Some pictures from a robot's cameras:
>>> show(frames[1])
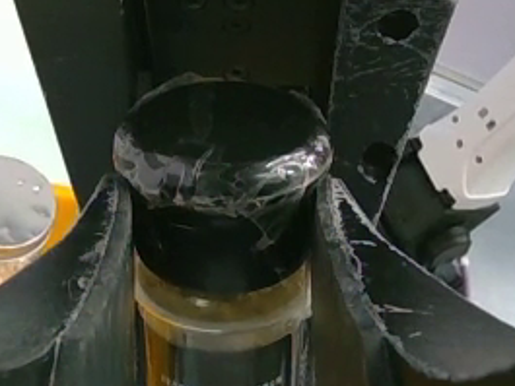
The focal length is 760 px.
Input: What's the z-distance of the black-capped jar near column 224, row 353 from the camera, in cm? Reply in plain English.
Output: The distance from the camera to the black-capped jar near column 224, row 353 comes out to 14.7 cm.
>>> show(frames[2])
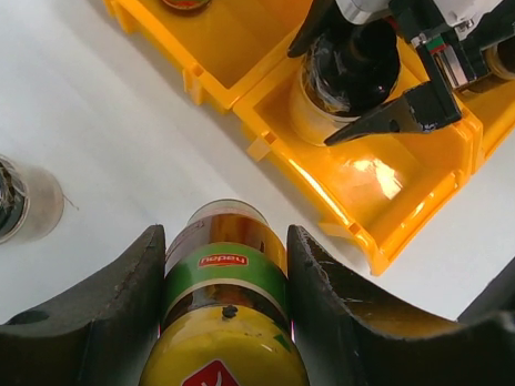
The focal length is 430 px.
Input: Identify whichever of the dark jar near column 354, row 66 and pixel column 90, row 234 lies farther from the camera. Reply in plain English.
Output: Between the dark jar near column 354, row 66 and pixel column 90, row 234, the more distant from the lens is pixel column 90, row 234.
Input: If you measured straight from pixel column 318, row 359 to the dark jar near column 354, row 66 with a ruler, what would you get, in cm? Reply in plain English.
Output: The 3D distance between pixel column 318, row 359 and the dark jar near column 354, row 66 comes to 20.4 cm.
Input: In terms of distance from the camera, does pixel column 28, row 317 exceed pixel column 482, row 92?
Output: No
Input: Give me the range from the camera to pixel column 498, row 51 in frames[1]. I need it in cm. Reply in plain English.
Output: Along the camera's viewing axis, pixel column 498, row 51 in frames[1] is 90.6 cm out.
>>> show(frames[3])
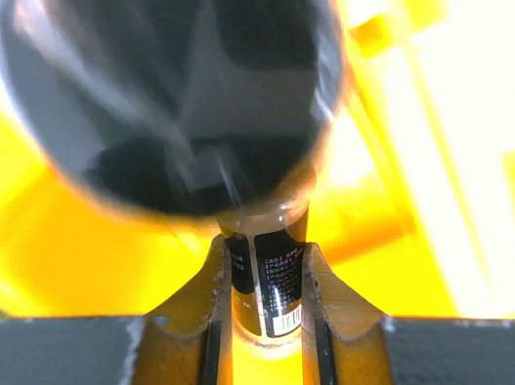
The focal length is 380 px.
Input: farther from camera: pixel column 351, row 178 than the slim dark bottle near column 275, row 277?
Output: Yes
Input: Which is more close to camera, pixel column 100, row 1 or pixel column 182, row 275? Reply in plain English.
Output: Between pixel column 100, row 1 and pixel column 182, row 275, the one closer to the camera is pixel column 100, row 1.
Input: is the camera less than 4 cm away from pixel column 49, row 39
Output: No
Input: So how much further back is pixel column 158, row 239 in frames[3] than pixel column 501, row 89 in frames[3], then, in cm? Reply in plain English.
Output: Taking pixel column 501, row 89 in frames[3] as the reference, pixel column 158, row 239 in frames[3] is farther away by 2.9 cm.
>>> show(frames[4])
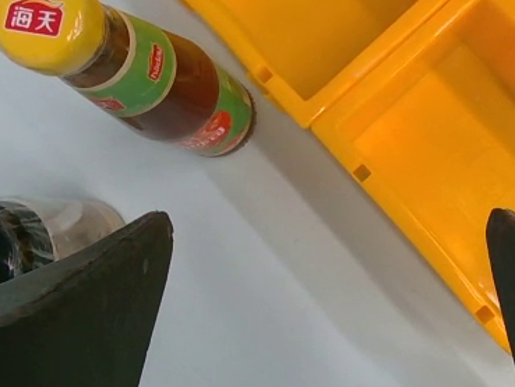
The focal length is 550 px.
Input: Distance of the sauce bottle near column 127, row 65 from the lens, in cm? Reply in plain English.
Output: The sauce bottle near column 127, row 65 has a depth from the camera of 20.8 cm.
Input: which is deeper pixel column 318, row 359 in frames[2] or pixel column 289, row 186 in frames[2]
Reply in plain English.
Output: As for pixel column 318, row 359 in frames[2] and pixel column 289, row 186 in frames[2], the farther away is pixel column 289, row 186 in frames[2].
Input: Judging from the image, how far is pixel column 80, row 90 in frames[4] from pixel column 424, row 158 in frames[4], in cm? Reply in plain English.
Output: Going straight from pixel column 80, row 90 in frames[4] to pixel column 424, row 158 in frames[4] covers 20.6 cm.
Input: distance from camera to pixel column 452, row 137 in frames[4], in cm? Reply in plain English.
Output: Judging by eye, pixel column 452, row 137 in frames[4] is 32.4 cm from the camera.
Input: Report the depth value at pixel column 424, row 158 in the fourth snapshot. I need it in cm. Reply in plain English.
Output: The distance from the camera to pixel column 424, row 158 in the fourth snapshot is 32.8 cm.
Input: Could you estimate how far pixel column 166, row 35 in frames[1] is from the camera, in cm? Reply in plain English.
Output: The camera sees pixel column 166, row 35 in frames[1] at a depth of 16.2 cm.
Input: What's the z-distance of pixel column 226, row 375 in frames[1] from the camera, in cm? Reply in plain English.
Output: The distance from the camera to pixel column 226, row 375 in frames[1] is 14.9 cm.
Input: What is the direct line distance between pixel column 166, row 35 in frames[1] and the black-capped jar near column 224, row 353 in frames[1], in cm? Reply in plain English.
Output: Measured point to point, pixel column 166, row 35 in frames[1] and the black-capped jar near column 224, row 353 in frames[1] are 6.7 cm apart.
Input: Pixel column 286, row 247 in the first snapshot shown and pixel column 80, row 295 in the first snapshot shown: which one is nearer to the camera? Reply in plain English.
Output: Measured from the camera, the closer of pixel column 286, row 247 in the first snapshot shown and pixel column 80, row 295 in the first snapshot shown is pixel column 80, row 295 in the first snapshot shown.
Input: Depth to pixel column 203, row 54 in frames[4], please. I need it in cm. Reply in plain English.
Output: The camera sees pixel column 203, row 54 in frames[4] at a depth of 27.0 cm.
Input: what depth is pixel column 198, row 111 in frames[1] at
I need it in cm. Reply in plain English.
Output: Pixel column 198, row 111 in frames[1] appears at a camera distance of 14.9 cm.
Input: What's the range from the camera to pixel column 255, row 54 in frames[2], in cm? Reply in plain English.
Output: Pixel column 255, row 54 in frames[2] appears at a camera distance of 39.2 cm.
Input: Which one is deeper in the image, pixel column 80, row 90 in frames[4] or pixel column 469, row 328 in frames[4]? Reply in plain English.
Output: As for pixel column 469, row 328 in frames[4] and pixel column 80, row 90 in frames[4], the farther away is pixel column 469, row 328 in frames[4].
